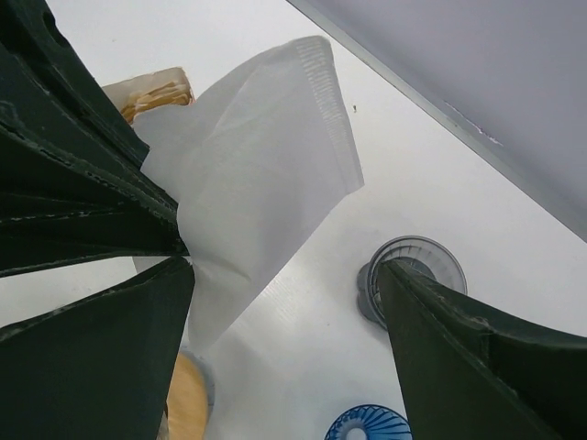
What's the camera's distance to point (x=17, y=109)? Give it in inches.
From the lens, point (x=17, y=109) is about 3.0 in away.

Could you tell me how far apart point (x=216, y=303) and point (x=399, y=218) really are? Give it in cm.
Straight-line distance, point (x=216, y=303) to point (x=399, y=218): 37.4 cm.

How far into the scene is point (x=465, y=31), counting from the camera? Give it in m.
Point (x=465, y=31) appears at a camera distance of 0.427 m.

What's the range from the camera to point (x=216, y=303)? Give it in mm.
In this image, the depth of point (x=216, y=303) is roughly 142 mm.

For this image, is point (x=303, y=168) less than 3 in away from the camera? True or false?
false

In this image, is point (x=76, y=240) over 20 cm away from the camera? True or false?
false

